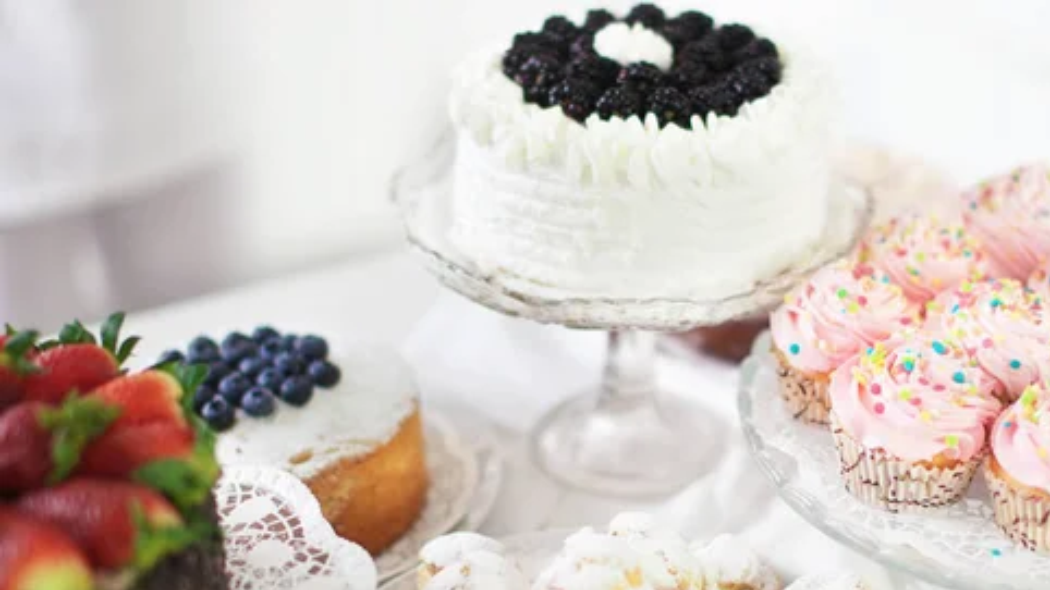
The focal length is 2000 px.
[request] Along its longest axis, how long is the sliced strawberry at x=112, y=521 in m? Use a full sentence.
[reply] The physical length of the sliced strawberry at x=112, y=521 comes to roughly 0.060 m.
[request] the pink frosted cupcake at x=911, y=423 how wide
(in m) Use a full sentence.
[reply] The span of the pink frosted cupcake at x=911, y=423 from edge to edge is 0.068 m.
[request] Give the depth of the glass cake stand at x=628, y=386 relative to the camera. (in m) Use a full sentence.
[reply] The depth of the glass cake stand at x=628, y=386 is 1.080 m.
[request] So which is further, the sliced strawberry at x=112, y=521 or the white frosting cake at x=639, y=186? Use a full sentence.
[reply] For the sliced strawberry at x=112, y=521 versus the white frosting cake at x=639, y=186, the deeper object is the white frosting cake.
